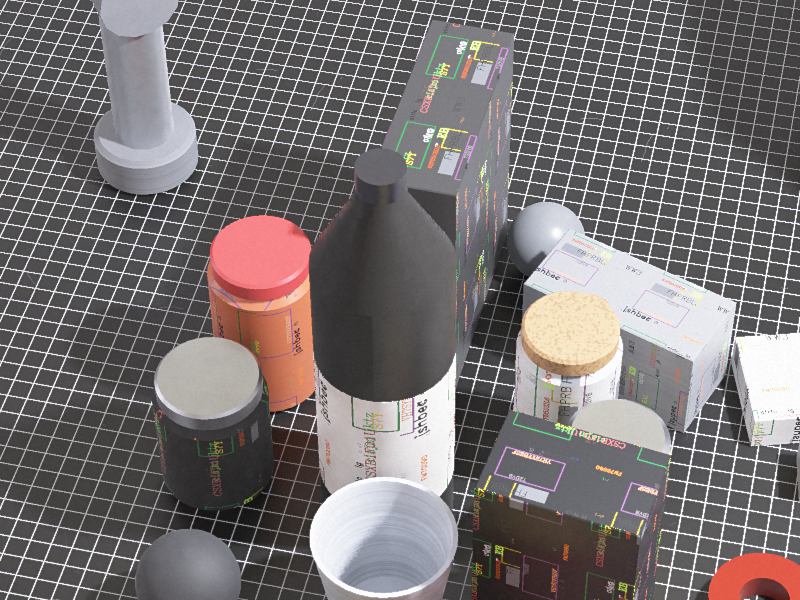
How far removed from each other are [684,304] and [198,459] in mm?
343

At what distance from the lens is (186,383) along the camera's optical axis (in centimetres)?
146.1

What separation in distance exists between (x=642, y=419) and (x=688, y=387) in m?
0.121

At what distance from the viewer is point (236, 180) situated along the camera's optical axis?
5.663 ft

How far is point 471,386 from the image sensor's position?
1.588 m

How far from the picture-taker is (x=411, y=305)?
132.1 centimetres

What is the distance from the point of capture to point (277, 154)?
1745 millimetres

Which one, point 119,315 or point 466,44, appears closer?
point 466,44

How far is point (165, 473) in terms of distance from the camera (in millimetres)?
1511

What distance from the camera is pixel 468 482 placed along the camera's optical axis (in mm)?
1531

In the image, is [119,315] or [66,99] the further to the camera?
[66,99]

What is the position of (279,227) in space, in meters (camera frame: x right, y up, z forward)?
(-0.080, 0.048, 1.512)

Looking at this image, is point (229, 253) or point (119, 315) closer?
point (229, 253)

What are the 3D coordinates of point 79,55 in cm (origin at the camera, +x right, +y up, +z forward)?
(-25.6, 19.5, 182.3)

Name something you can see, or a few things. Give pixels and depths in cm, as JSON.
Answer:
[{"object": "box", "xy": [652, 323], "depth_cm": 152.3}]

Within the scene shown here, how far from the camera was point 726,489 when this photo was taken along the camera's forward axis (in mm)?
1525

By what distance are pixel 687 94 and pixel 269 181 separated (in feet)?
1.106

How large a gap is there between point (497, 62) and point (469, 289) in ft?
0.517
